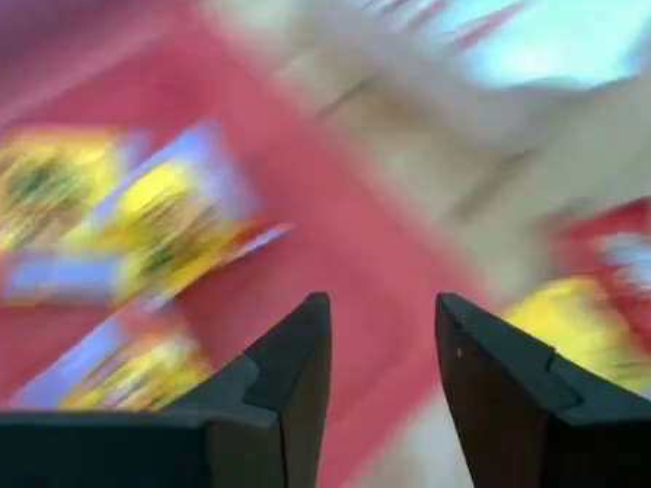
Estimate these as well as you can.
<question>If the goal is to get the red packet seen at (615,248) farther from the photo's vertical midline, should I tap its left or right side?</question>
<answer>left</answer>
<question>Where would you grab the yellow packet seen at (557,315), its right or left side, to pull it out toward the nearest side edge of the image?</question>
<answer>right</answer>
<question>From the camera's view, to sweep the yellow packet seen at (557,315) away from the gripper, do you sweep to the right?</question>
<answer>yes</answer>
